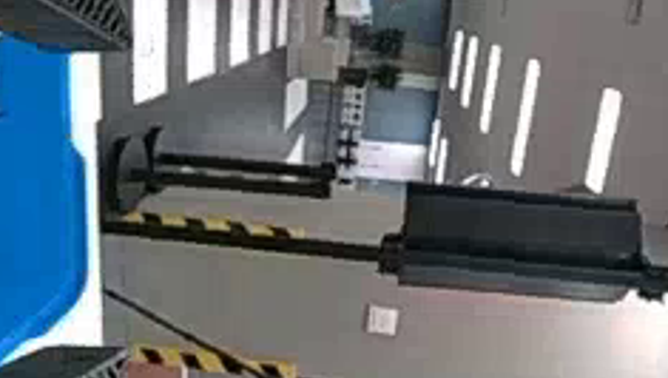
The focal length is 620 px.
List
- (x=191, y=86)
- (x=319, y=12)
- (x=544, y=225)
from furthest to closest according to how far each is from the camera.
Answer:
(x=319, y=12) > (x=191, y=86) > (x=544, y=225)

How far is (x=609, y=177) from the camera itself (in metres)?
4.23

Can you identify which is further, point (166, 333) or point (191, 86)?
point (191, 86)

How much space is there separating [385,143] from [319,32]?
6.580 ft

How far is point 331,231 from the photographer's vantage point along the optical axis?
9.080 ft

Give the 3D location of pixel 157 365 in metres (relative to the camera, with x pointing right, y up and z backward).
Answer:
(-0.852, -0.856, -2.975)

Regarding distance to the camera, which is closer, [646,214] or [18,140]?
[18,140]

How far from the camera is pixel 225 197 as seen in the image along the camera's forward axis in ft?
9.94

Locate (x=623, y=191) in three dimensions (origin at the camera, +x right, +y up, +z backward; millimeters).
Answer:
(1891, -19, -3967)

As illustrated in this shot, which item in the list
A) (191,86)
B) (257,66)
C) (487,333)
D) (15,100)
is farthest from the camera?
(257,66)

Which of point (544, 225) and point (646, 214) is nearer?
point (544, 225)

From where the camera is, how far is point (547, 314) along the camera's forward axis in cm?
265.5

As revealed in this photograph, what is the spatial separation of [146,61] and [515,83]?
5.11 metres

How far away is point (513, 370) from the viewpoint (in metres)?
2.74

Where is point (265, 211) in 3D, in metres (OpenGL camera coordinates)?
(-0.321, -0.108, -2.915)

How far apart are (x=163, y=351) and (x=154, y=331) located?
110 mm

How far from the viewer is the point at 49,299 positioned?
474 mm

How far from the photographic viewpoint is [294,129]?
7.88m

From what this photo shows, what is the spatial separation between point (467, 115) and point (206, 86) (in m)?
5.81

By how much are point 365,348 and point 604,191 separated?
2.44 meters

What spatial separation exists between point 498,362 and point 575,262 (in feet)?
3.54

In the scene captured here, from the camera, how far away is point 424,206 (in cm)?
187.8

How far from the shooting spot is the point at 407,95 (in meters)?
9.20
